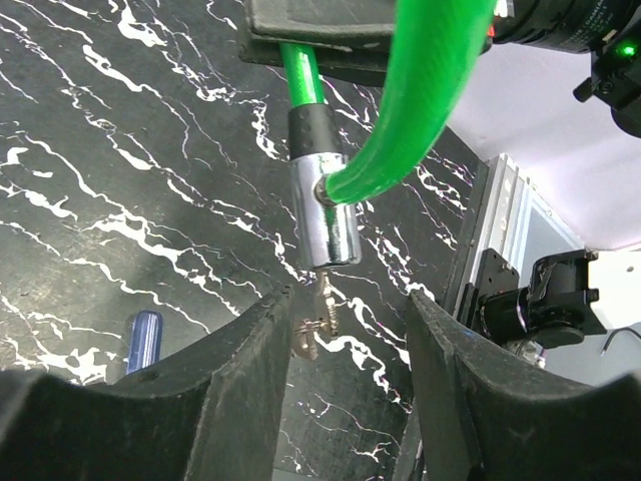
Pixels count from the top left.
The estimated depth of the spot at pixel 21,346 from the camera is 11 in.
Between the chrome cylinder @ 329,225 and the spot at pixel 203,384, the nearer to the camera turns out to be the spot at pixel 203,384.
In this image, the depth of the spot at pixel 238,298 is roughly 15 in.
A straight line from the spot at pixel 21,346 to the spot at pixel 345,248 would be 10 in long.
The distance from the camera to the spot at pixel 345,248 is 6 in.
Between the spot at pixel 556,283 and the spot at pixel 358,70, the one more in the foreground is the spot at pixel 358,70.
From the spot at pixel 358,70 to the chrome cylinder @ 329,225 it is 3 in.
